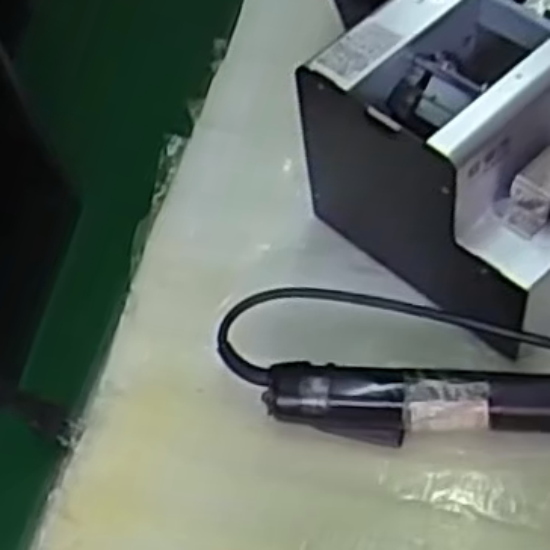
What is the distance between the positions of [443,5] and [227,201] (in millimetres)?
211

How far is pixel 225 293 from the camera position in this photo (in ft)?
2.15

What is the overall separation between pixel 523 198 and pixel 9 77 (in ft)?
1.13

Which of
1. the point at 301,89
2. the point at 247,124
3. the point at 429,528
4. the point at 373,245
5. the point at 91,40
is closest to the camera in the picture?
the point at 429,528

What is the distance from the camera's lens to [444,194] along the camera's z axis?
53.8 cm

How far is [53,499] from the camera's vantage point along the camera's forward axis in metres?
0.58

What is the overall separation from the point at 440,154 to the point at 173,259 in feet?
0.75

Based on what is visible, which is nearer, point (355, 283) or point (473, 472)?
point (473, 472)

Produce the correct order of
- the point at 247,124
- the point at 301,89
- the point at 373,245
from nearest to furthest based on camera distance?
the point at 301,89
the point at 373,245
the point at 247,124

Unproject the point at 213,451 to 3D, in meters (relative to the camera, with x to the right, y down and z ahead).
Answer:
(-0.038, 0.109, 0.589)

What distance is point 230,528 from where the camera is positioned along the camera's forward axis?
55.4 cm

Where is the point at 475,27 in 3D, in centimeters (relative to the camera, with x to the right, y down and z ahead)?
(12.3, -15.2, 60.9)

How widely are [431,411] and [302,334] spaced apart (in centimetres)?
10.2

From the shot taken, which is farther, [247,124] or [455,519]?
[247,124]

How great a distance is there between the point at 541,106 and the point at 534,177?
4.1cm

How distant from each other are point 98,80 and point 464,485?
130.4cm

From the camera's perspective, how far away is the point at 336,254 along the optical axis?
0.67 m

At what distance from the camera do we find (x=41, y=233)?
2.522ft

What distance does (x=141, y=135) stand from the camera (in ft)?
5.85

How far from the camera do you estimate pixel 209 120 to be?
766 millimetres

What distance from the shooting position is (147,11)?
1.62 meters

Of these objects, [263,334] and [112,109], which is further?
[112,109]

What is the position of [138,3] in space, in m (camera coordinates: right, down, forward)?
(-0.223, -0.440, 1.597)
